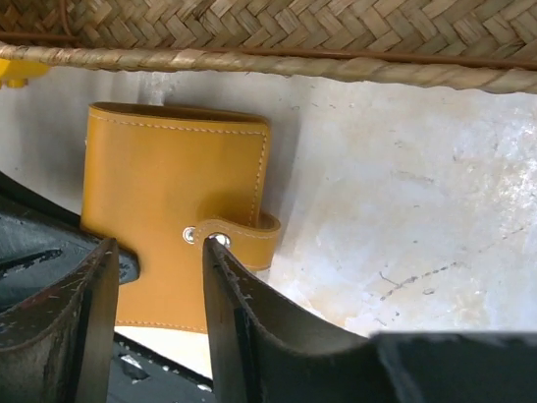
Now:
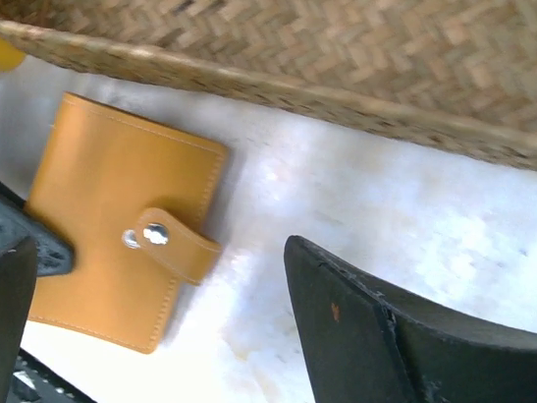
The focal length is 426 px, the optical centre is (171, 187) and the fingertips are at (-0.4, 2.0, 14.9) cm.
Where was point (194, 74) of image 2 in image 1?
[233, 67]
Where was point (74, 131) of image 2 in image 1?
[108, 146]
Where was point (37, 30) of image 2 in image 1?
[65, 54]
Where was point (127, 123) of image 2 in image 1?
[159, 126]
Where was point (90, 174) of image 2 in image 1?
[136, 184]
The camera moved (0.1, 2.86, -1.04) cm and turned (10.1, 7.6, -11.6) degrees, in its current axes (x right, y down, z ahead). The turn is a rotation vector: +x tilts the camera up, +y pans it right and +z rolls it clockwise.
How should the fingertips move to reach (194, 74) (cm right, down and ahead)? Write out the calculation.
In image 1: (233, 67)
Lens distortion: small
Corrected for the turn = (233, 67) rotated by (-10.1, -7.6, 11.6) degrees = (190, 154)
Disparity in y = 154 − 74 = 80 px
Pixels from centre = 154 − 187 = -33 px
Depth = (focal length × move down − pixels from centre × move ahead) ÷ disparity = (426 × 2.86 − (-33) × (-1.04)) ÷ 80 = (1218.36 − 34.32) ÷ 80 = 1184.04 ÷ 80 = 14.8 cm
Right of the camera = (x − centre x) × depth ÷ focal length = (194 − 171) × 14.8 ÷ 426 = 0.8 cm
Down from the camera = (y − centre y) × depth ÷ focal length = (74 − 187) × 14.8 ÷ 426 = -3.9 cm
From the fingertips = (right, down, depth) − fingertips = (0.8, -3.9, 14.8) − (-0.4, 2.0, 14.9) = (1.2, -5.9, -0.1) cm
Between the fingers? no
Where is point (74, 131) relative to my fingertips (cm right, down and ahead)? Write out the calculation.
In image 1: (108, 146)
Lens distortion: small
Corrected for the turn = (108, 146) rotated by (-10.1, -7.6, 11.6) degrees = (52, 203)
Disparity in y = 203 − 131 = 72 px
Pixels from centre = 203 − 187 = 16 px
Depth = (focal length × move down − pixels from centre × move ahead) ÷ disparity = (426 × 2.86 − 16 × (-1.04)) ÷ 72 = (1218.36 − (-16.64)) ÷ 72 = 1235 ÷ 72 = 17.2 cm
Right of the camera = (x − centre x) × depth ÷ focal length = (74 − 171) × 17.2 ÷ 426 = -3.9 cm
Down from the camera = (y − centre y) × depth ÷ focal length = (131 − 187) × 17.2 ÷ 426 = -2.3 cm
From the fingertips = (right, down, depth) − fingertips = (-3.9, -2.3, 17.2) − (-0.4, 2.0, 14.9) = (-3.5, -4.3, 2.3) cm
Between the fingers? no
